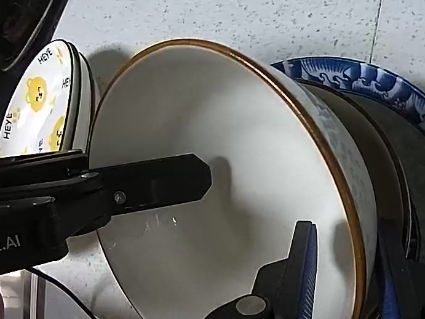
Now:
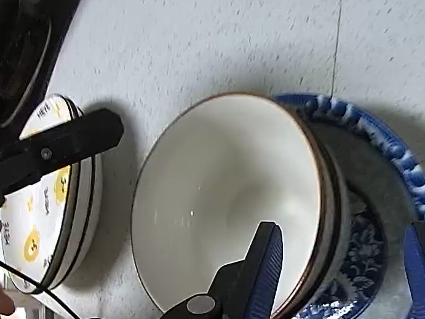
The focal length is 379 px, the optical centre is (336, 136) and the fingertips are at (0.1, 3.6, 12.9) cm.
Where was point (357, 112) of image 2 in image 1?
[408, 88]
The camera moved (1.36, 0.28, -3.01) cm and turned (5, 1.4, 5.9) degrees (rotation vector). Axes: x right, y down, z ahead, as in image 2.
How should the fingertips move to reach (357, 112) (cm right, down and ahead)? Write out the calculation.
Match in image 1: (408, 88)
Lens distortion: small
Corrected for the turn = (408, 88) rotated by (-5, -1.4, -5.9) degrees = (394, 115)
Shift in x = 394 - 357 = 37 px
Pixels from centre = 394 - 336 = 58 px
Depth = (focal length * move right - pixels from centre * move ahead) / shift = (379 * 1.36 - 58 * (-3.01)) / 37 = (515.44 - (-174.58)) / 37 = 690.02 / 37 = 18.6 cm
Right of the camera = (x - centre x) * depth / focal length = (357 - 336) * 18.6 / 379 = 1.0 cm
Down from the camera = (y - centre y) * depth / focal length = (112 - 136) * 18.6 / 379 = -1.2 cm
Offset = (right, down, depth) - fingertips = (1.0, -1.2, 18.6) - (0.1, 3.6, 12.9) = (0.9, -4.8, 5.7) cm
Between the fingers? no
